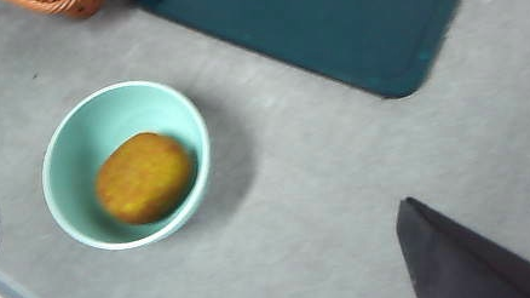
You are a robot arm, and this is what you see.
If the image were mistakenly rotated a full 360 degrees, which side of centre would the golden fruit land on, left or right?
=> left
If a spotlight crossed the photo starting at the left edge, would it light the golden fruit before or after lighting the centre?
=> before
Want the teal bowl near <73, 160> closer to the image centre? Push it from which side, left or right?
=> left
